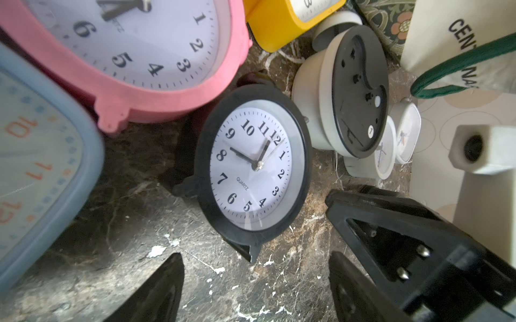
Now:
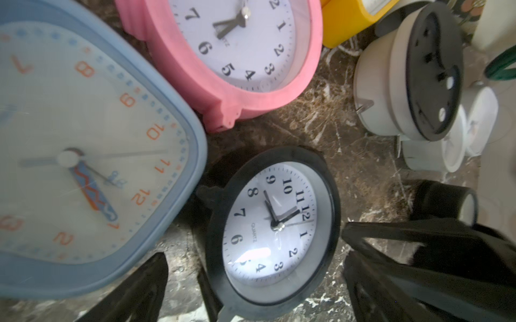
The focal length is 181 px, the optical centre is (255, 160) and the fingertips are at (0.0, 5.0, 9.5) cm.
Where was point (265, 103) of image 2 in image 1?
[166, 104]
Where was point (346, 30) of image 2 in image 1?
[281, 36]
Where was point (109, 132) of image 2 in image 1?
out of view
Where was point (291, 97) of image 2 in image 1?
[204, 99]
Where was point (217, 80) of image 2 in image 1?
[89, 70]
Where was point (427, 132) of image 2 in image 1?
[355, 150]
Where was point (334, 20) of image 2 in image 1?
[267, 23]
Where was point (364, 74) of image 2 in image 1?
[299, 88]
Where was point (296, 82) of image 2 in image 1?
[210, 83]
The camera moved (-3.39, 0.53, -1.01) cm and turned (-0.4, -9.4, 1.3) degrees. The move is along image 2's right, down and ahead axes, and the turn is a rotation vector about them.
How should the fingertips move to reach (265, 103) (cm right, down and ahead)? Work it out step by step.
Same point in image 1: (166, 104)
Lens distortion: small
Without the rotation = (166, 104) rotated by (0.4, 9.4, -1.3) degrees = (199, 108)
Disparity in x = 199 - 265 = -66 px
Pixels from centre = 199 - 255 = -56 px
Depth = (focal length × move right - pixels from centre × move ahead) / disparity = (181 × (-3.39) - (-56) × (-1.01)) / (-66) = (-613.59 - 56.56) / (-66) = -670.15 / (-66) = 10.2 cm
Right of the camera ≈ 0.5 cm
Down from the camera ≈ -3.0 cm
Offset = (right, down, depth) - fingertips = (0.5, -3.0, 10.2) - (0.0, 5.0, 9.5) = (0.5, -8.0, 0.7) cm
Would closing now pinch that exact spot? no
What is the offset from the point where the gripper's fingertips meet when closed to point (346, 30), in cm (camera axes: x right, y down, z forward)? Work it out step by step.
Same point in image 1: (281, 36)
Lens distortion: small
Without the rotation = (281, 36) rotated by (0.4, 9.4, -1.3) degrees = (310, 29)
Disparity in x = 310 - 346 = -36 px
Pixels from centre = 310 - 255 = 55 px
Depth = (focal length × move right - pixels from centre × move ahead) / disparity = (181 × (-3.39) - 55 × (-1.01)) / (-36) = (-613.59 - (-55.55)) / (-36) = -558.04 / (-36) = 15.5 cm
Right of the camera ≈ 7.8 cm
Down from the camera ≈ -10.5 cm
Offset = (right, down, depth) - fingertips = (7.8, -10.5, 15.5) - (0.0, 5.0, 9.5) = (7.8, -15.5, 6.0) cm
Would closing now pinch that exact spot? no
